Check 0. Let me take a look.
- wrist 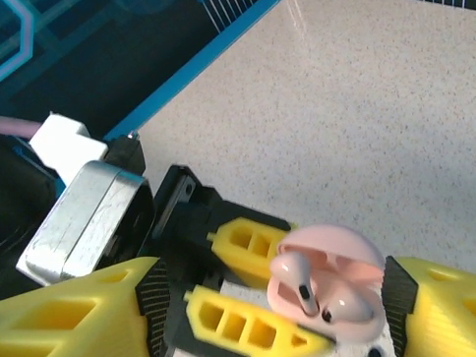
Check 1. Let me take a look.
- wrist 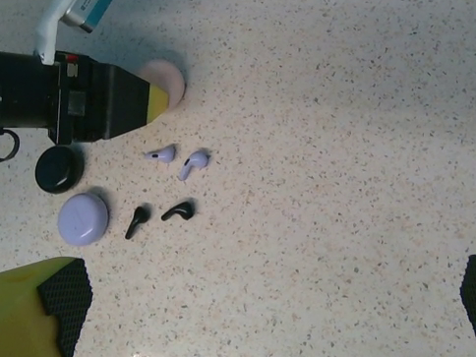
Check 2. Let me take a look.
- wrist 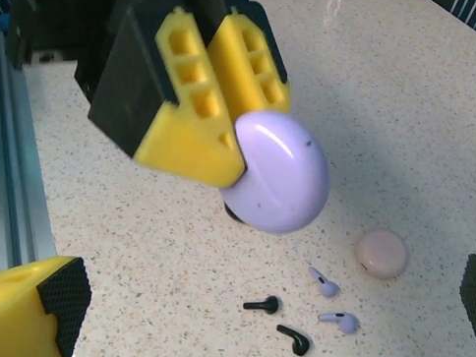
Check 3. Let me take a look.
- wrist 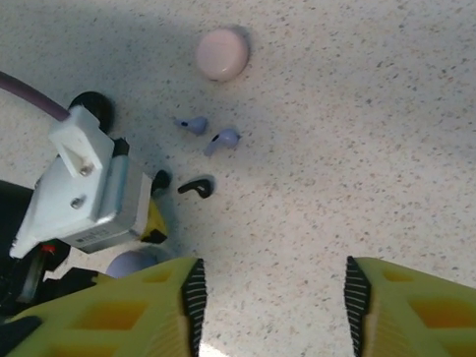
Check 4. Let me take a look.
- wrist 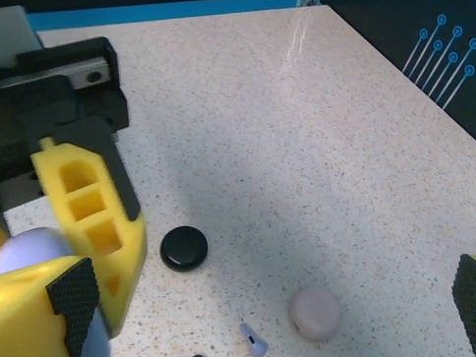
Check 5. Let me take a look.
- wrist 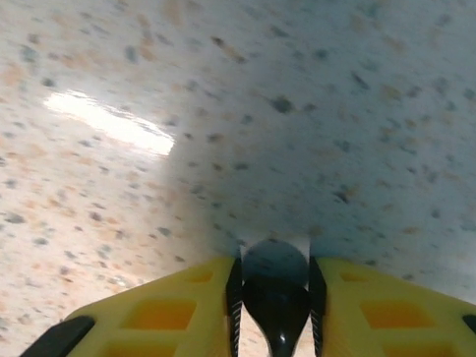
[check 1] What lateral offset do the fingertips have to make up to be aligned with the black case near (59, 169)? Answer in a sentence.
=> To line the gripper up with the black case near (59, 169), it needs to move 20.8cm to the left.
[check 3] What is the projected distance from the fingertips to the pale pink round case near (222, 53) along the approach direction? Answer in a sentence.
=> Projected onto the approach axis, the distance from the fingertips to the pale pink round case near (222, 53) comes to 26.3cm.
